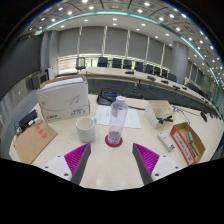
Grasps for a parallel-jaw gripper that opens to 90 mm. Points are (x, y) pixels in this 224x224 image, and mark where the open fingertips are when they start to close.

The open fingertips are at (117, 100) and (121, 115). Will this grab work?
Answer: Yes

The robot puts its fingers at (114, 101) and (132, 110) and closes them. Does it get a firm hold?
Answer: Yes

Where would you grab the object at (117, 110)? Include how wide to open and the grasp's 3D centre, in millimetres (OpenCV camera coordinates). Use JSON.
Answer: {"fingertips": [[111, 101], [133, 110]], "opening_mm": 86, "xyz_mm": [35, -20, 305]}

